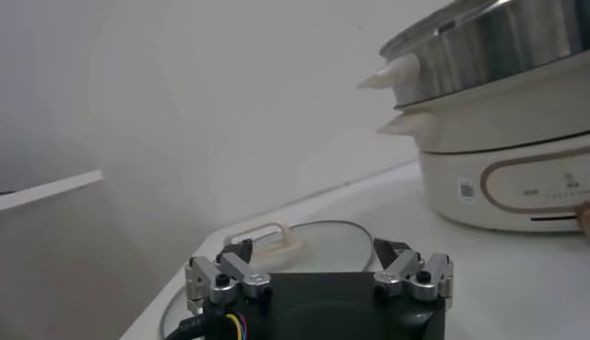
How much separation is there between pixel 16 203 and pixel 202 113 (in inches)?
15.28

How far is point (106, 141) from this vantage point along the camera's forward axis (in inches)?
28.90

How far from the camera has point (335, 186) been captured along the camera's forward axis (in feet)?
2.401

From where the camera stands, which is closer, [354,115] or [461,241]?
[461,241]

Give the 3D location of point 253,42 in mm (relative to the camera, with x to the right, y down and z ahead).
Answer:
(-99, -293, 678)

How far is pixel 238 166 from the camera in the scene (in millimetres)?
733

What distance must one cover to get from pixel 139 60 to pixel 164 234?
0.424m

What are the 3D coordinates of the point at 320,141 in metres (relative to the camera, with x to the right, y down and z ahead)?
(0.053, -0.073, 0.714)

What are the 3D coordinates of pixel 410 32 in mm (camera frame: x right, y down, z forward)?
(110, -136, 293)

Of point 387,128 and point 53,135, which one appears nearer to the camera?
point 387,128

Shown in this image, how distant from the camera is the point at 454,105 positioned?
281mm

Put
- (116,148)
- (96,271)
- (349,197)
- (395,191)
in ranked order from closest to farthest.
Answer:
(395,191) → (349,197) → (116,148) → (96,271)

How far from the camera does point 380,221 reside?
44.7 cm

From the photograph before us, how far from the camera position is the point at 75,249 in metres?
0.795

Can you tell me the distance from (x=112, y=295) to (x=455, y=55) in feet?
3.121

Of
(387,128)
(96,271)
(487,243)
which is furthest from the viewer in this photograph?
(96,271)

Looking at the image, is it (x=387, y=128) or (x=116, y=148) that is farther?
(x=116, y=148)

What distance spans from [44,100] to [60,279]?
0.473 m

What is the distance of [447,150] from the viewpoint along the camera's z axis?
1.021ft

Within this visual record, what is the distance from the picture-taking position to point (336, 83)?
2.255ft

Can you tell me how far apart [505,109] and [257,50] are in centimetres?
55.2

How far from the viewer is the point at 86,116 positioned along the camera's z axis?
72.4 cm

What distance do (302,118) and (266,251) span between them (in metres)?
0.388
